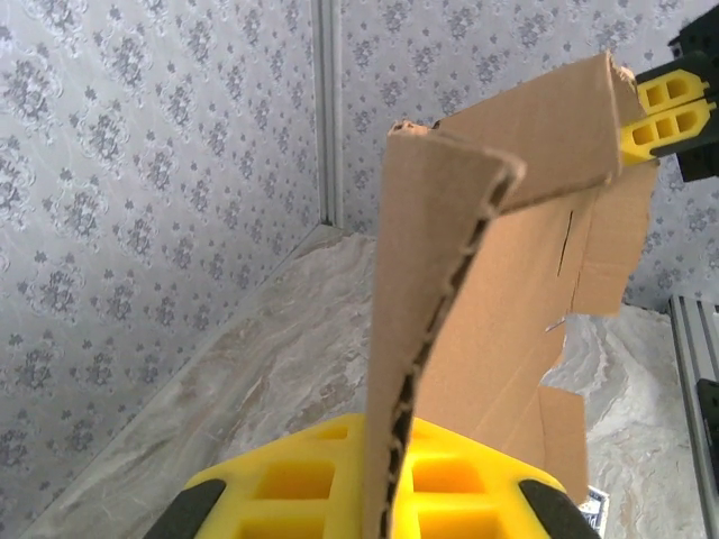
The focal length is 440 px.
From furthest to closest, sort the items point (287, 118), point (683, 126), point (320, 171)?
point (320, 171)
point (287, 118)
point (683, 126)

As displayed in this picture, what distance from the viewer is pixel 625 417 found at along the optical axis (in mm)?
627

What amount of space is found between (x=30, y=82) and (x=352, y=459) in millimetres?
485

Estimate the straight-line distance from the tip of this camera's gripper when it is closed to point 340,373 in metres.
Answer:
0.60

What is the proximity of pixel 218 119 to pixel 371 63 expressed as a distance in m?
0.34

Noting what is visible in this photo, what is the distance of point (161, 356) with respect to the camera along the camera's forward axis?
64.8cm

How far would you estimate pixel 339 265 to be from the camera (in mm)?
890

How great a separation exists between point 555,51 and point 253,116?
0.49 meters

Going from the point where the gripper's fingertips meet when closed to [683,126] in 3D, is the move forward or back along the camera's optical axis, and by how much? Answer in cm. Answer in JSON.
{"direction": "forward", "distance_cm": 17.3}

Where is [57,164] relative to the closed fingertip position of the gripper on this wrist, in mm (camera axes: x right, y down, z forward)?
(-308, -140, 342)

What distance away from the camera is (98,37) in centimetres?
44.0

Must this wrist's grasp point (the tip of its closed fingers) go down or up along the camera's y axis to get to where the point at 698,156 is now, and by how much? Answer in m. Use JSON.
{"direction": "up", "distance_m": 0.113}

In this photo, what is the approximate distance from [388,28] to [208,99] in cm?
36.4

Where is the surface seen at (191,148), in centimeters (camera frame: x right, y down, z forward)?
(-23.6, -16.5, 59.8)

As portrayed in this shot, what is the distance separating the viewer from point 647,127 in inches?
10.57

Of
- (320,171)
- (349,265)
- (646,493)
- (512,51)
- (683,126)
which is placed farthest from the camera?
(320,171)

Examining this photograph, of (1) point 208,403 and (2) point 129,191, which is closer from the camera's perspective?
(2) point 129,191

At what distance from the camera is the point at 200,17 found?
55.2 cm

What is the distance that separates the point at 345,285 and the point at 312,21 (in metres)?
0.48

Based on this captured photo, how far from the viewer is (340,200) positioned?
102.7 centimetres

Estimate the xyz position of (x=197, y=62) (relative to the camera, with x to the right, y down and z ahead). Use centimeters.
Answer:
(-21.7, -27.0, 56.7)

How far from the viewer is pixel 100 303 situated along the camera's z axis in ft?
1.72

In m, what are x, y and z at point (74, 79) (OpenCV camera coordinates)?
(-0.286, -0.188, 0.429)

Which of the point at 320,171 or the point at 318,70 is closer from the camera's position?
the point at 318,70

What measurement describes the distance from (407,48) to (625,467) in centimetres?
73.4

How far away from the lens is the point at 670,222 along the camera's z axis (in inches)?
30.14

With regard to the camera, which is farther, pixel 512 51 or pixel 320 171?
pixel 320 171
